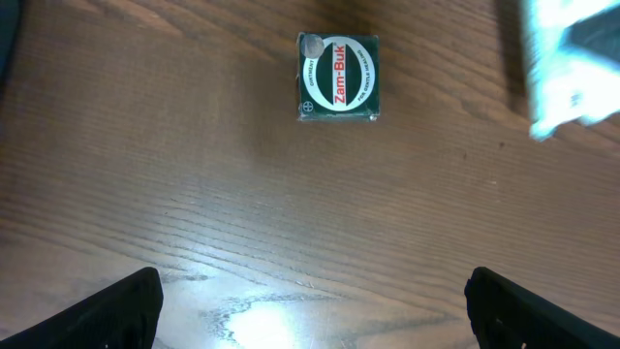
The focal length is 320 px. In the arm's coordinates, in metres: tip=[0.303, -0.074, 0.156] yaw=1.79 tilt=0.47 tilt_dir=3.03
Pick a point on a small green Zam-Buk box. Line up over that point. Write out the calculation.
Small green Zam-Buk box: at (339, 57)
Going straight down, the gripper lands at: (278, 214)
Gap right in the picture: about 0.043 m
Gap up in the picture: about 0.121 m
Picture right, in the arm's axes = (cos(yaw), sin(yaw)) = (cos(1.79), sin(1.79)) = (-0.217, 0.976)
Picture up, in the arm's axes = (-sin(yaw), cos(yaw)) = (-0.976, -0.217)
Move = gap right * picture right + gap up * picture up = 0.043 * (-0.217, 0.976) + 0.121 * (-0.976, -0.217) = (-0.127, 0.016) m
Target = tip + move = (0.303, -0.074) + (-0.127, 0.016) = (0.176, -0.058) m
Distance to move = sqrt((-0.127)^2 + 0.016^2) = 0.128 m
Already lined up (within 0.02 m)? 0.128 >= 0.02, so no
